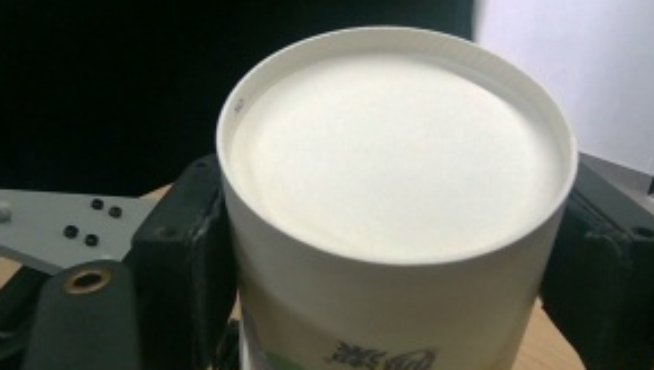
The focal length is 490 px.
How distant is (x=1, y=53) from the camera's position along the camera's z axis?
3.303 feet

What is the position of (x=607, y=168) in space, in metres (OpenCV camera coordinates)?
(0.985, -0.060, 1.687)

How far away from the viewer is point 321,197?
72 mm

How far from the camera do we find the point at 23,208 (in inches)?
6.50

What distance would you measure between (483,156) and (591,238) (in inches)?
0.81

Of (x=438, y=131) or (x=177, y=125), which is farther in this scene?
(x=177, y=125)

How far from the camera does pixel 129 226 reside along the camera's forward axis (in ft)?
0.613

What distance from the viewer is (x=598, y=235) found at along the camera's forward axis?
73mm

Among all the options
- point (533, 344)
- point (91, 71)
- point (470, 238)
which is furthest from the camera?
point (91, 71)

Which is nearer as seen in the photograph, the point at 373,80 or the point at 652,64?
the point at 373,80

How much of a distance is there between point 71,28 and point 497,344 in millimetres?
1212

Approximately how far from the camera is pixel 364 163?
0.251 ft

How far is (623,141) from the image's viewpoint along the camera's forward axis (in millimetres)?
1626

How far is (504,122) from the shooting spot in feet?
0.265

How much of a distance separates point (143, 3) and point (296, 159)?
123.4 cm

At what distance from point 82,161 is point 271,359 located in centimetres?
127.0

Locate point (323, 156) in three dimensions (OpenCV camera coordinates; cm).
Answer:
(0.0, -0.5, 7.7)

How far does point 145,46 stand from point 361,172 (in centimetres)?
125.4

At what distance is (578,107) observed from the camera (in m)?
1.680

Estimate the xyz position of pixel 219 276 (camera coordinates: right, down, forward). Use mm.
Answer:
(-17, 14, 78)

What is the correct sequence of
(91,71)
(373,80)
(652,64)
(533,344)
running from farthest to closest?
(652,64), (91,71), (533,344), (373,80)

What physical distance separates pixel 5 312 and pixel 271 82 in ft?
0.440

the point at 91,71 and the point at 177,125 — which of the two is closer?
the point at 91,71
